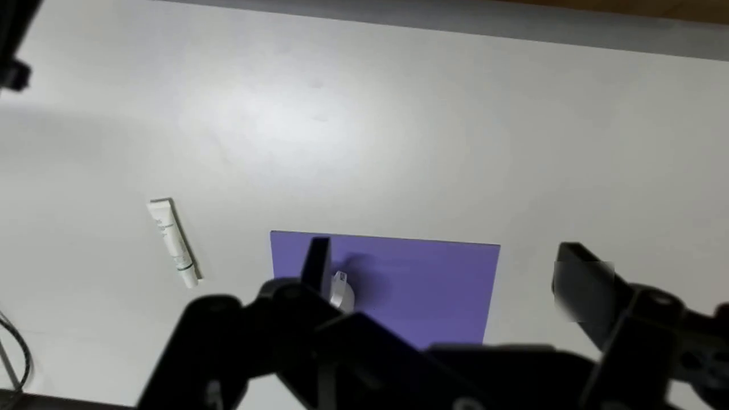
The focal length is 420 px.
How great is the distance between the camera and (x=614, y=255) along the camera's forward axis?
571 mm

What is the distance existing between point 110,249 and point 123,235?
39 millimetres

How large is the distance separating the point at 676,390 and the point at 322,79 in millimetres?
736

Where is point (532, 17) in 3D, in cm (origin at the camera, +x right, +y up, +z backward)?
(17.4, 20.0, -44.2)

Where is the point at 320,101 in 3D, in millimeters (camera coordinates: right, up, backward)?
(-56, 127, -498)

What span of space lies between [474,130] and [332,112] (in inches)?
6.77

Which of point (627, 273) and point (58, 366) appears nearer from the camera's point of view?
point (627, 273)

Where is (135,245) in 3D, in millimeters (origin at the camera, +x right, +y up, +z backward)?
(-345, -57, -623)

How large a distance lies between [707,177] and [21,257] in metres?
0.97

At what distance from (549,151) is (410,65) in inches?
7.82

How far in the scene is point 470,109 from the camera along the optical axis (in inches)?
19.30

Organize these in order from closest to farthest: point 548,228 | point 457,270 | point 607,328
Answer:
1. point 607,328
2. point 548,228
3. point 457,270

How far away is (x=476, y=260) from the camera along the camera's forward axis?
1.931 ft

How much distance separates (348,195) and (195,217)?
0.22 meters

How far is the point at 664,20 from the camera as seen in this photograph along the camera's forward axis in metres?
0.43

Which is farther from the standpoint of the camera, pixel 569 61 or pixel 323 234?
pixel 323 234

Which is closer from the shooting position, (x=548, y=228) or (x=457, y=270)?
(x=548, y=228)

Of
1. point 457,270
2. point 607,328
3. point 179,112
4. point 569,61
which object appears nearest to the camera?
point 607,328

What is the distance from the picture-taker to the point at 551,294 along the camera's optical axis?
1.997 feet

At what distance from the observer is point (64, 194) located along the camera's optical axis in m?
0.59

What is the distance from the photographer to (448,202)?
550mm

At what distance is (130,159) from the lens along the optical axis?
55.4 centimetres

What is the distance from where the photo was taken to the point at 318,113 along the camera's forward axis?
1.660 ft
